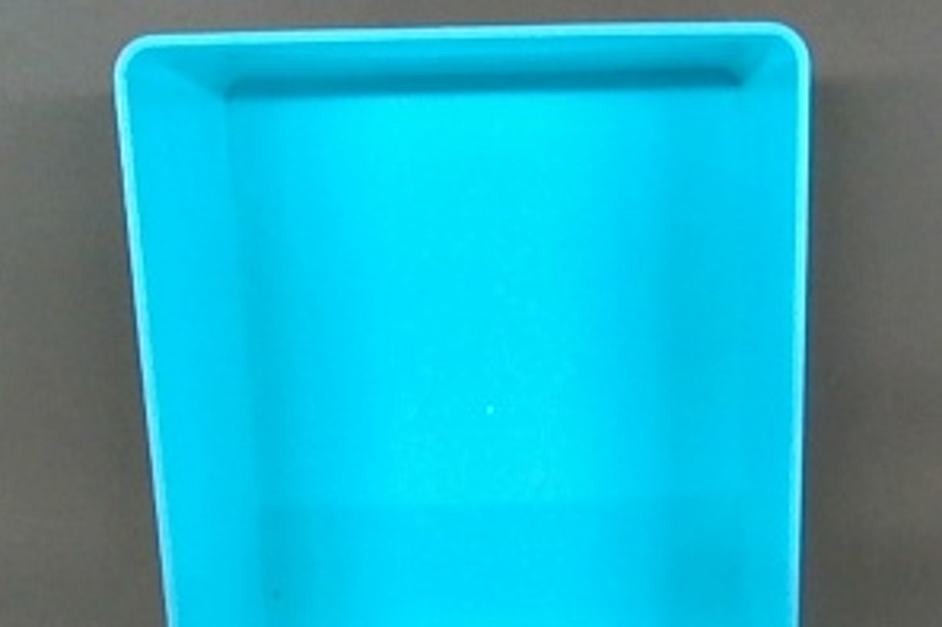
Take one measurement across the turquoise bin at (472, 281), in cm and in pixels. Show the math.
Real span ≈ 23.6 cm
Opposite edges: (151, 446), (800, 439)
Span in pixels = √((800 − 151)² + (446 − 439)²) = 649 px
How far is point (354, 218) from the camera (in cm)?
52.1
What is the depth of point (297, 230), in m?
0.522
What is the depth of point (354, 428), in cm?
54.1
